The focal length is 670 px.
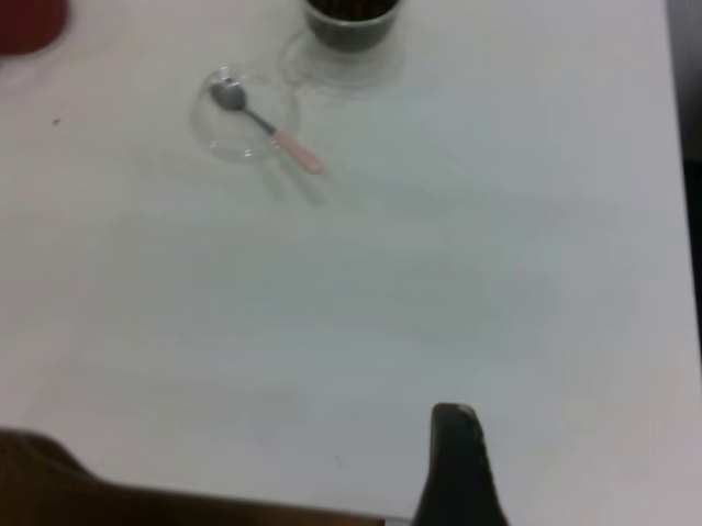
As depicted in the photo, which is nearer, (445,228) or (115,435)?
(115,435)

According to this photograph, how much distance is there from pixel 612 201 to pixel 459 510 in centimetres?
48.6

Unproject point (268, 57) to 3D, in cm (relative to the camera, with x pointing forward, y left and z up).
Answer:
(56.9, 7.0, 17.4)

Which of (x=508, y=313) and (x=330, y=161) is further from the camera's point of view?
(x=330, y=161)

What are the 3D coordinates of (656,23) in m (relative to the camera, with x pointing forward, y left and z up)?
(0.614, -0.276, 0.217)

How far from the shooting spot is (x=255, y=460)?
428 millimetres

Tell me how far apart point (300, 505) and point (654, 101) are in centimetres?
43.7

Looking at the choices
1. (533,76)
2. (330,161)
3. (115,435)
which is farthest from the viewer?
(533,76)

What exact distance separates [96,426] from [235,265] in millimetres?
142

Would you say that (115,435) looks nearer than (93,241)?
Yes

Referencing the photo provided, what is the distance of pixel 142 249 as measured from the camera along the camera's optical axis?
0.49 metres

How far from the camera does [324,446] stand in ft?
1.42

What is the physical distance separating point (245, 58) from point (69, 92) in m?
0.14

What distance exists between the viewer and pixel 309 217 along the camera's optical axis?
1.661 ft

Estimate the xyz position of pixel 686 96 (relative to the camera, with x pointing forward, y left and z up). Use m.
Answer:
(0.892, -0.440, 0.220)

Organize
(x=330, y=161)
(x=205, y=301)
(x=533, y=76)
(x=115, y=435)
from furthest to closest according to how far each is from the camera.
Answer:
(x=533, y=76) → (x=330, y=161) → (x=205, y=301) → (x=115, y=435)

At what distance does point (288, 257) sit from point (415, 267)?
94mm

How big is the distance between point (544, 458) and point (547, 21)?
0.39m

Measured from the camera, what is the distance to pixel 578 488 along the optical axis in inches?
17.05

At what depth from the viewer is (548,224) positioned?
0.52 metres

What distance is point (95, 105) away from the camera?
0.54m

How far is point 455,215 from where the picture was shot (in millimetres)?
515

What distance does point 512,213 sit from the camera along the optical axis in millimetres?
519
